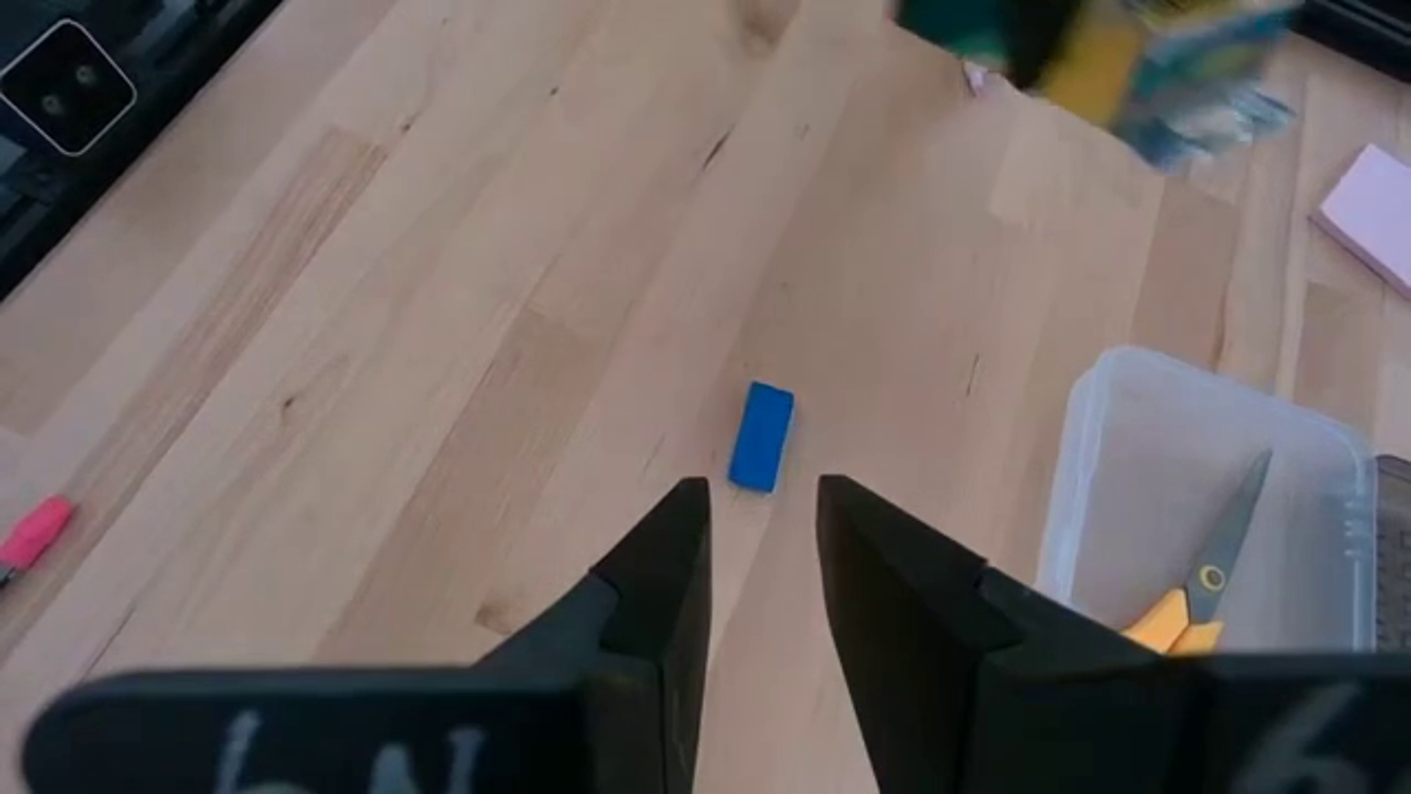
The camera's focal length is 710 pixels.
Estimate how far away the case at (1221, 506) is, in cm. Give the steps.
Physical size ~ 14.2 cm
Edges: (1054, 474), (1374, 537)
Apparent size = sqrt((1374 - 1054)**2 + (537 - 474)**2) = 326 px
Distance from the camera = focal length * physical size / apparent size = 710 * 14.2 / 326 = 30.9 cm
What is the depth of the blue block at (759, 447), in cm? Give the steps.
Physical size ~ 5.0 cm
Edges: (749, 491), (774, 388)
Apparent size = sqrt((774 - 749)**2 + (491 - 388)**2) = 106 px
Distance from the camera = focal length * physical size / apparent size = 710 * 5.0 / 106 = 33.5 cm
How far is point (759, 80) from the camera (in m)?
0.393
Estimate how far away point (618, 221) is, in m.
0.351
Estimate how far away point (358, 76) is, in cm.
35.8
